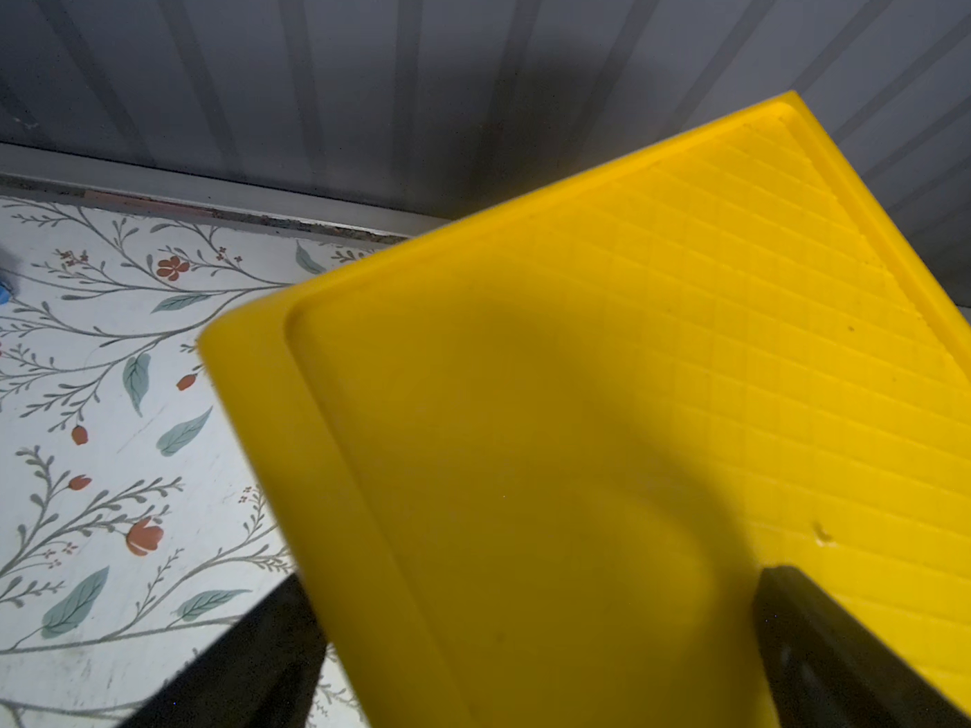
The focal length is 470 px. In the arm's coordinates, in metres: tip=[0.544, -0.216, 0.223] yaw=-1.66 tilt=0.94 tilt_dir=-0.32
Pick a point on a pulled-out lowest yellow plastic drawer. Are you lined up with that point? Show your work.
Pulled-out lowest yellow plastic drawer: at (664, 382)
Going straight down, the gripper lands at: (536, 592)
Error right in the picture ~ 0.026 m
Error up in the picture ~ 0.039 m
Picture right, in the arm's axes = (cos(yaw), sin(yaw)) = (cos(-1.66), sin(-1.66)) = (-0.089, -0.996)
Picture up, in the arm's axes = (-sin(yaw), cos(yaw)) = (0.996, -0.089)
Move = error right * picture right + error up * picture up = 0.026 * (-0.089, -0.996) + 0.039 * (0.996, -0.089) = (0.037, -0.029) m
Target = tip + move = (0.544, -0.216) + (0.037, -0.029) = (0.581, -0.245) m
Length of the move = sqrt(0.037**2 + (-0.029)**2) = 0.047 m
Lined up (within 0.02 m)? 0.047 >= 0.02, so no
